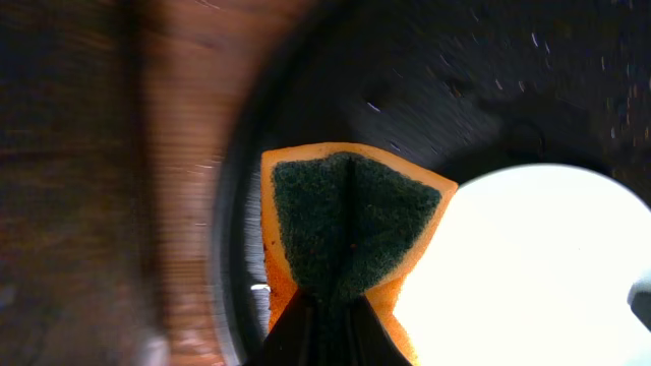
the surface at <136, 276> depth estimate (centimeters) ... 17.6
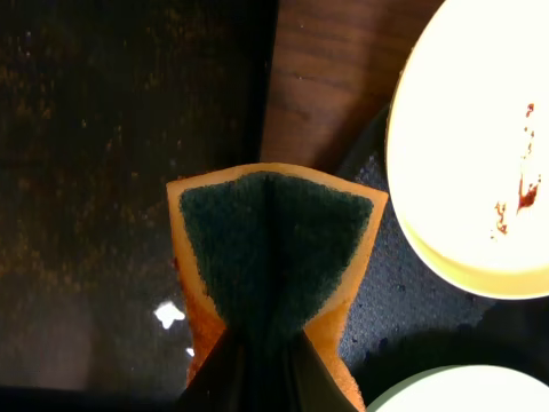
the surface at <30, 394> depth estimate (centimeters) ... 21.2
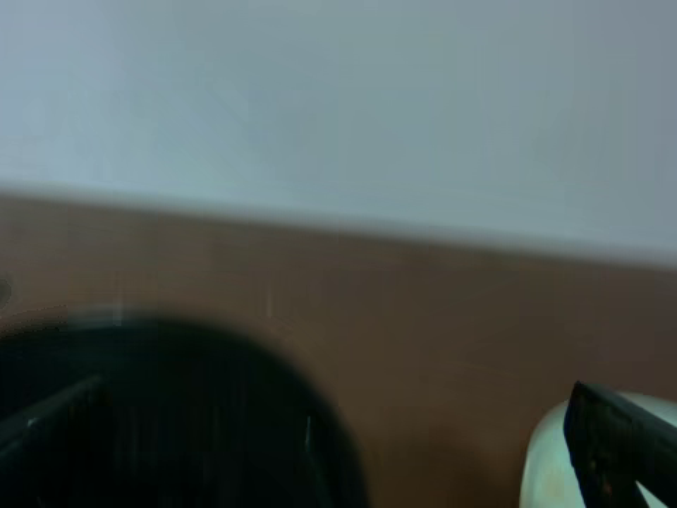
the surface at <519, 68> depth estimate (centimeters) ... 52.8
